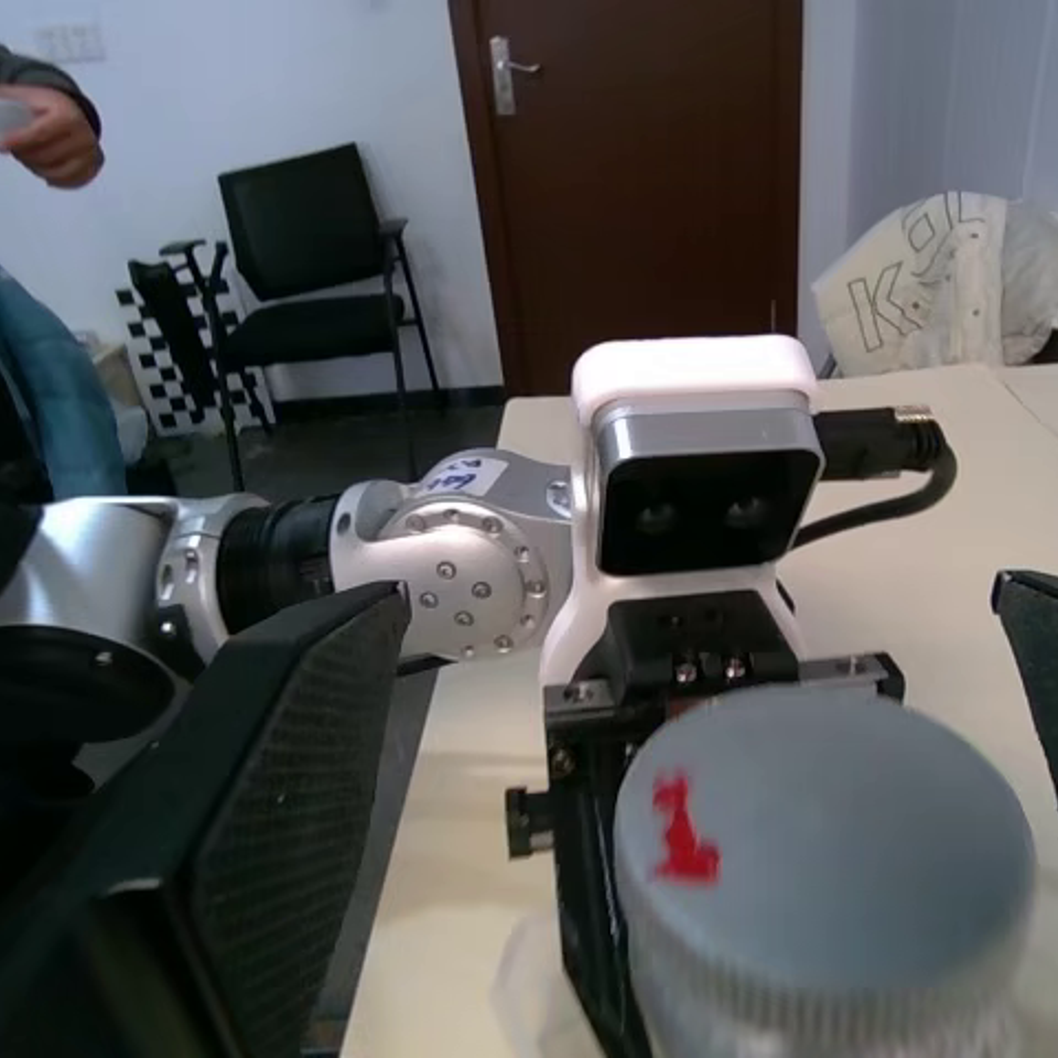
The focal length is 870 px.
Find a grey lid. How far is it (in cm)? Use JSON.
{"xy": [845, 891], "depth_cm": 9.8}
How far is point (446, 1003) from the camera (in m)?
0.28
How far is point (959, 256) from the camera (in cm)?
129.2
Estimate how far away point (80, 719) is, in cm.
28.1
